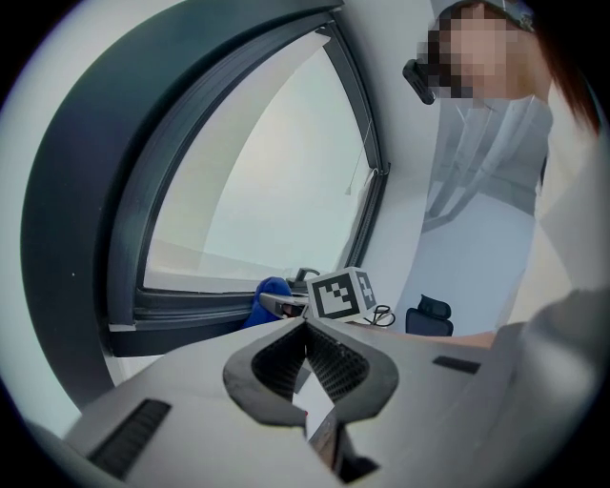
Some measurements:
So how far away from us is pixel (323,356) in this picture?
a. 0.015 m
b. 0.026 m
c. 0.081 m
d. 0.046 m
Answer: c. 0.081 m
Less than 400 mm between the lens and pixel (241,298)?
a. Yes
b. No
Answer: a. Yes
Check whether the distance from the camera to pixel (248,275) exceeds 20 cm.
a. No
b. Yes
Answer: b. Yes
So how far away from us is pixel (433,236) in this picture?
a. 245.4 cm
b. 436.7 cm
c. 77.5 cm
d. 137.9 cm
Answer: d. 137.9 cm
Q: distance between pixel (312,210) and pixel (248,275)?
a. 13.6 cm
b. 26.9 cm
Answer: b. 26.9 cm
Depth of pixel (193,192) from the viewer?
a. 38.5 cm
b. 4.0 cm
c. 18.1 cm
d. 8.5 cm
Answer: c. 18.1 cm
